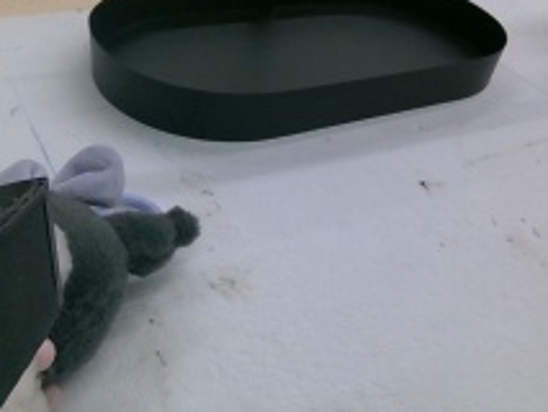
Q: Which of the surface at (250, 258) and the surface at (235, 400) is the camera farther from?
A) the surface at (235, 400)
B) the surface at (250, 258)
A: B
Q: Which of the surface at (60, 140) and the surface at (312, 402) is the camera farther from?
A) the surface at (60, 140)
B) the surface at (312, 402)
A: A
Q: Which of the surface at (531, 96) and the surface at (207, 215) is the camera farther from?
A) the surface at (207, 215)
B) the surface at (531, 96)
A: B
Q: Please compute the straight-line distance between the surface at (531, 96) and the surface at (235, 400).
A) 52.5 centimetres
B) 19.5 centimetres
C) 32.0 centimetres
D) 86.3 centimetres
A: C
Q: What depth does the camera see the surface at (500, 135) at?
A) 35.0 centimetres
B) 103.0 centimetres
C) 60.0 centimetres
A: A
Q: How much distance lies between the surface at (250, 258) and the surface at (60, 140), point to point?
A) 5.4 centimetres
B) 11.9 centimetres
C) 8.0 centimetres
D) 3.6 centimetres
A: B
